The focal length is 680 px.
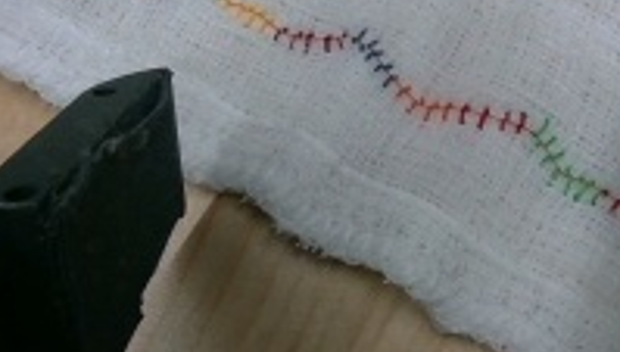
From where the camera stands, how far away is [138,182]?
83 millimetres

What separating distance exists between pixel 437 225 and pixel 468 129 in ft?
0.055

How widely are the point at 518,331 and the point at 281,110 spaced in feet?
0.167

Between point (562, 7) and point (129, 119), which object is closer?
point (129, 119)

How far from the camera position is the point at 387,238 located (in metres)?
0.104

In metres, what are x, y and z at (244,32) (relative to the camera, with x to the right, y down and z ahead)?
(-0.011, -0.025, 0.119)

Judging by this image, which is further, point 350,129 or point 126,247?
point 350,129

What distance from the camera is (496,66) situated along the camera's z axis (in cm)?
11.0

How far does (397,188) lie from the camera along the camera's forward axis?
10.6 cm

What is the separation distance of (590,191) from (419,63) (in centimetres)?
3.5

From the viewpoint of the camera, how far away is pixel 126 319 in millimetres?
81

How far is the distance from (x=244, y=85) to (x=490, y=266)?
50 millimetres

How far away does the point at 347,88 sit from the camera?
0.370ft

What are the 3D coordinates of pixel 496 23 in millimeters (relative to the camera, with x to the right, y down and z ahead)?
(32, -26, 113)

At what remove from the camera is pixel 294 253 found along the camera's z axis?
10.6 cm

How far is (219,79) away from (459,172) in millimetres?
44

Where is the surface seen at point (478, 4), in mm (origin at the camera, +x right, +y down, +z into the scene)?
(30, -30, 115)

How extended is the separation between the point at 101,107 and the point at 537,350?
0.067 meters

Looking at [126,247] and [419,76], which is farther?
[419,76]

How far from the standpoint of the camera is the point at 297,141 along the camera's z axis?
0.364 feet

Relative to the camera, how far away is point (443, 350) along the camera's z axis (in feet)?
0.321
